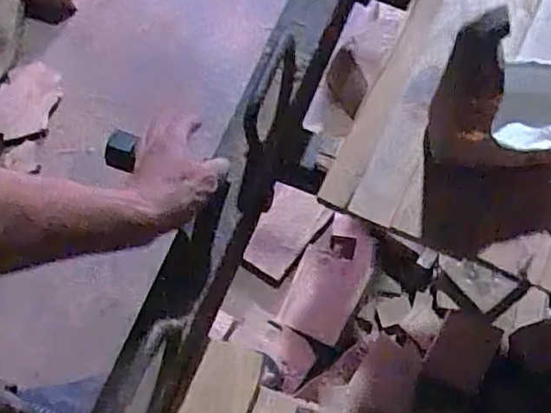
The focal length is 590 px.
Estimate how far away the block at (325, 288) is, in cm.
135.7
